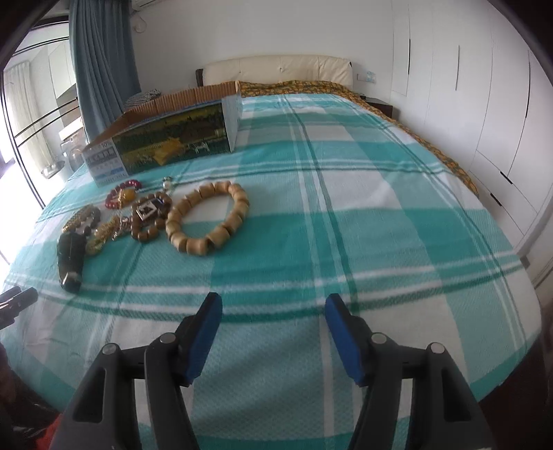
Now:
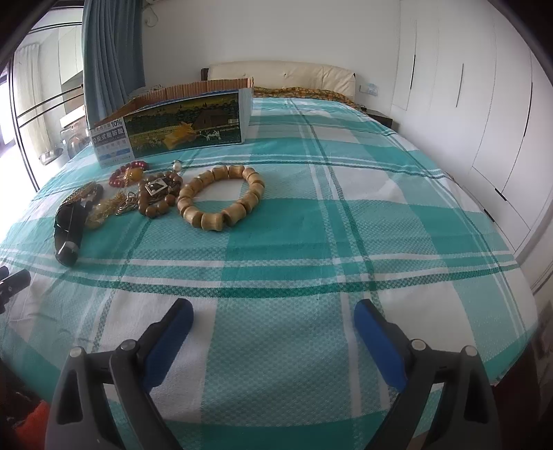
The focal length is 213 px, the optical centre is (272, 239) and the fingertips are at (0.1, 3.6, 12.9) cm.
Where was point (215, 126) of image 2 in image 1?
[202, 138]
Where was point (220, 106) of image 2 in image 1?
[205, 118]
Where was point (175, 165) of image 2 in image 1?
[165, 183]
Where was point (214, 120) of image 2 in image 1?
[200, 133]
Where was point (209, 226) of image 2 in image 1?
[194, 252]
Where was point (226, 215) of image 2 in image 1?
[209, 240]
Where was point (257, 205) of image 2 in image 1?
[241, 225]
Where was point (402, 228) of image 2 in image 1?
[393, 238]
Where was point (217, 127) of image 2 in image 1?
[204, 139]
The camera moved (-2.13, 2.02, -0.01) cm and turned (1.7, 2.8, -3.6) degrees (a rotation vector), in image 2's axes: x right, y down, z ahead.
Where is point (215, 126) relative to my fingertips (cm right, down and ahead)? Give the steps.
Match in image 1: (202, 138)
Lens distortion: large, but it has little effect on this depth
Without the rotation = (202, 138) rotated by (-1.7, -2.8, 3.6) degrees = (198, 140)
Parallax in x = 198 - 215 = -17 px
Pixels from centre = 198 - 272 = -74 px
Depth = (focal length * move right - pixels from centre * move ahead) / parallax = (213 * (-2.13) - (-74) * (-0.01)) / (-17) = (-453.69 - 0.74) / (-17) = -454.43 / (-17) = 26.7 cm
Right of the camera ≈ -8.2 cm
Down from the camera ≈ -16.2 cm
From the fingertips = (right, down, depth) - fingertips = (-8.2, -16.2, 26.7) - (0.1, 3.6, 12.9) = (-8.3, -19.8, 13.8) cm
Between the fingers? no
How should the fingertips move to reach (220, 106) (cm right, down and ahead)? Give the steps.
Match in image 1: (205, 118)
Lens distortion: large, but it has little effect on this depth
Without the rotation = (205, 118) rotated by (-1.7, -2.8, 3.6) degrees = (202, 120)
Parallax in x = 202 - 220 = -18 px
Pixels from centre = 202 - 272 = -70 px
Depth = (focal length * move right - pixels from centre * move ahead) / parallax = (213 * (-2.13) - (-70) * (-0.01)) / (-18) = (-453.69 - 0.7) / (-18) = -454.39 / (-18) = 25.2 cm
Right of the camera ≈ -7.4 cm
Down from the camera ≈ -18.8 cm
From the fingertips = (right, down, depth) - fingertips = (-7.4, -18.8, 25.2) - (0.1, 3.6, 12.9) = (-7.5, -22.4, 12.3) cm
Between the fingers? no
